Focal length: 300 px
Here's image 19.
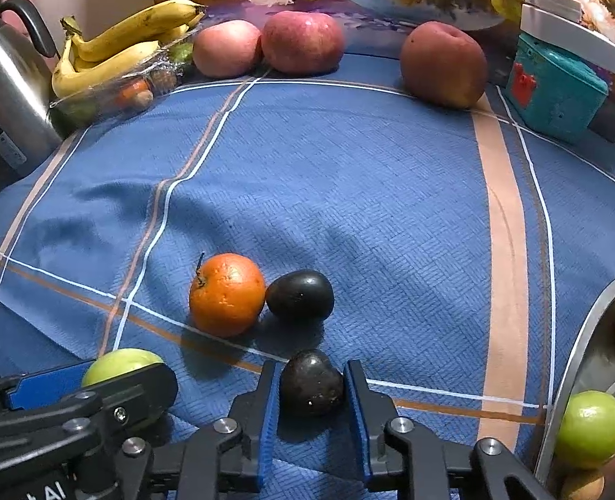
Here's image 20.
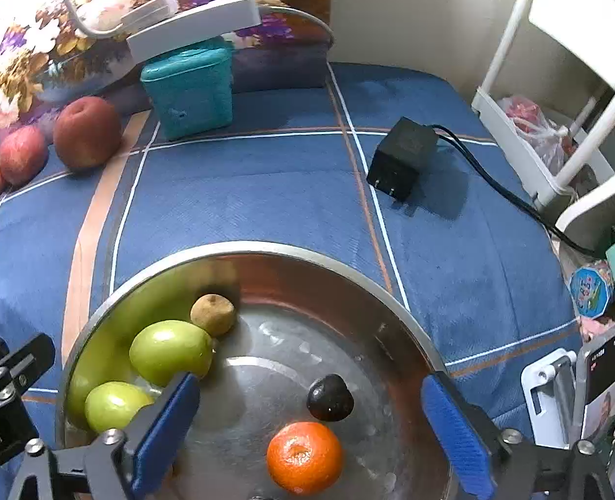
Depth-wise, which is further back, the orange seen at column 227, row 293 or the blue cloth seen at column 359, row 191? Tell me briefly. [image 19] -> The blue cloth lies farther out.
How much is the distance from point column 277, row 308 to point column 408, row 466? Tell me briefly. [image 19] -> Somewhere around 8.4 centimetres.
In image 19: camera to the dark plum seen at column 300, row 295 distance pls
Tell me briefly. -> Estimated at 12.2 centimetres.
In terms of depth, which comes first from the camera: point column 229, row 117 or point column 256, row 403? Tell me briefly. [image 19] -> Point column 256, row 403 is nearer the lens.
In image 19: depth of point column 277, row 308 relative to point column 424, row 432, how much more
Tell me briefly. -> Point column 277, row 308 sits 5.7 centimetres further back.
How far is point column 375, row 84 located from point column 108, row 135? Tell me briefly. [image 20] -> Somewhere around 31.6 centimetres.
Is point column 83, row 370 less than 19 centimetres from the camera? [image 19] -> yep
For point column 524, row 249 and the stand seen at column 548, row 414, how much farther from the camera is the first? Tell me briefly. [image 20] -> The gap is 7.7 centimetres.
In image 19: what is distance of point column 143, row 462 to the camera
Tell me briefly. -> Point column 143, row 462 sits about 5.4 centimetres away.
